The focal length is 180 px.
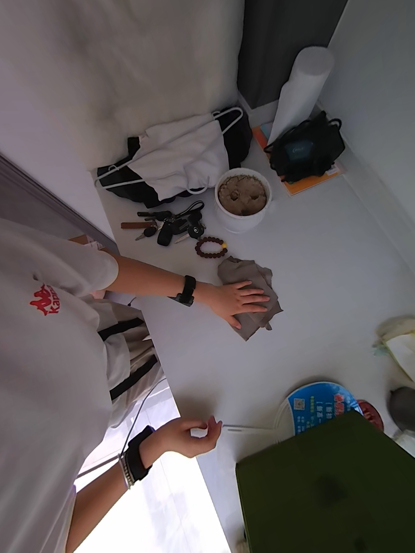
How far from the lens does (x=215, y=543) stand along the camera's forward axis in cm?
108.6

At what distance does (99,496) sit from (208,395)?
253 millimetres

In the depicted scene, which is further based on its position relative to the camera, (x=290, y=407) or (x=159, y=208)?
(x=159, y=208)

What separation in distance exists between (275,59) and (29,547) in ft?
3.02

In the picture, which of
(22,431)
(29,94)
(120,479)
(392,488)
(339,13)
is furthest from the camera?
(339,13)

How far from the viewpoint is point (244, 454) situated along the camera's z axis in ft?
1.35

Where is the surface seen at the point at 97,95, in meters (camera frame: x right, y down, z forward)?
(-0.229, -0.377, 0.381)

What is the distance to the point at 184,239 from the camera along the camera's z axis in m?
0.52

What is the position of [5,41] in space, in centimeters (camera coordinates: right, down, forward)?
(-32.2, -37.3, 29.1)

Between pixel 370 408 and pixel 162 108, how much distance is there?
0.88 meters

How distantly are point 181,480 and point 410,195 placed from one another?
79.02 inches

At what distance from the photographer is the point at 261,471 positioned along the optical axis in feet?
1.24

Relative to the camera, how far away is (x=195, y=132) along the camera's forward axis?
50.0 centimetres

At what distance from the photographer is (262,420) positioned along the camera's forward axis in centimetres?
42.4

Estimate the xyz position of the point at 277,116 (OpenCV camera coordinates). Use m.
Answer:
(0.194, -0.445, 0.508)

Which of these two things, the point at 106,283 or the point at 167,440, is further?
the point at 167,440

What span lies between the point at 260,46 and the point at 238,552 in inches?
43.37

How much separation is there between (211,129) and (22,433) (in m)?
0.66

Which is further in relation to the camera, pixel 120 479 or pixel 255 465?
pixel 255 465

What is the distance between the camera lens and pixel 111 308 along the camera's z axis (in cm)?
56.3

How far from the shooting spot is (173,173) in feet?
1.54

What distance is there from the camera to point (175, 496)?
115.3 centimetres

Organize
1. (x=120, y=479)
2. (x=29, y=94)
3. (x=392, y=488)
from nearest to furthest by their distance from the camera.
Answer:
(x=392, y=488), (x=120, y=479), (x=29, y=94)
